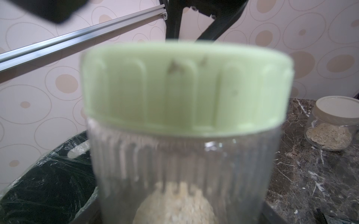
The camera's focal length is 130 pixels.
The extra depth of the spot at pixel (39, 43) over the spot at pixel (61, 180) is 8 centimeters.
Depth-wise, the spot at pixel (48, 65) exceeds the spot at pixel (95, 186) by 6 centimeters.
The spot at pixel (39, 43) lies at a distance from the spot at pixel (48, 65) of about 6 centimeters.
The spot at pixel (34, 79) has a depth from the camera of 36 centimeters.
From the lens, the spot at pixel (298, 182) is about 30 centimeters away.
